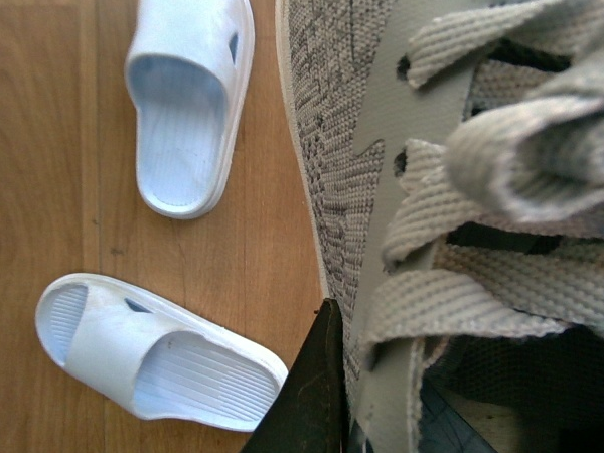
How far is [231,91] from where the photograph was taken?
31.5cm

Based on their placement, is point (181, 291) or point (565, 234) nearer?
point (565, 234)

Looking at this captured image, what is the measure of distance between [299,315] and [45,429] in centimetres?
26.5

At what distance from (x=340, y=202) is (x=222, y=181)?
268 millimetres

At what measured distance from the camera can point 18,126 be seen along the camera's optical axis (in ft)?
1.163

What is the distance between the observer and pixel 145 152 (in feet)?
1.082

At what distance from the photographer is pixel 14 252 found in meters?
0.360

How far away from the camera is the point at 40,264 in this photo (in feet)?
1.181

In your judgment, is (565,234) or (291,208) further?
(291,208)

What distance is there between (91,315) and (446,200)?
1.097 ft

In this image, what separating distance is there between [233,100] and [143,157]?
3.46 inches

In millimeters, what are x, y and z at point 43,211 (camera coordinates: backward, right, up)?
(-357, -231, 13)

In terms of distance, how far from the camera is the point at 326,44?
8.9 centimetres

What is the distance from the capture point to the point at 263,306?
36.0 cm

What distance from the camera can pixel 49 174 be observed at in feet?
1.165

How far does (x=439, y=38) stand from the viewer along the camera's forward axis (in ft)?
0.199

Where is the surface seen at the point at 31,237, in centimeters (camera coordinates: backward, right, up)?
(-35.9, -24.3, -0.9)

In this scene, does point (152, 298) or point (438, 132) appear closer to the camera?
point (438, 132)

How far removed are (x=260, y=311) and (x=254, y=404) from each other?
7.9cm

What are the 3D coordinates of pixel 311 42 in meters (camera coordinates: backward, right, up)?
(-0.096, 0.002, 0.044)

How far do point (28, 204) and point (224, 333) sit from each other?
0.210m
